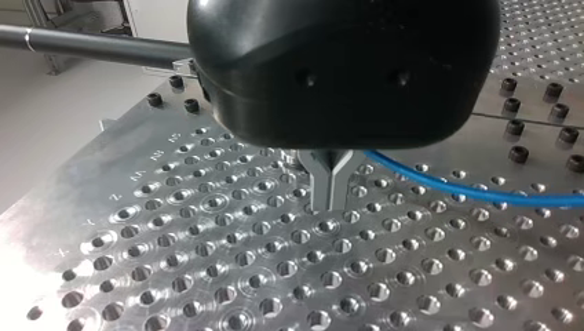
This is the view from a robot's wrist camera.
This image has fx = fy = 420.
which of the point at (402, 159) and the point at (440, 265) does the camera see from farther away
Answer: the point at (402, 159)
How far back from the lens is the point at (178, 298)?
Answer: 17.0 cm
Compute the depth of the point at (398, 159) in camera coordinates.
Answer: 24.7 cm
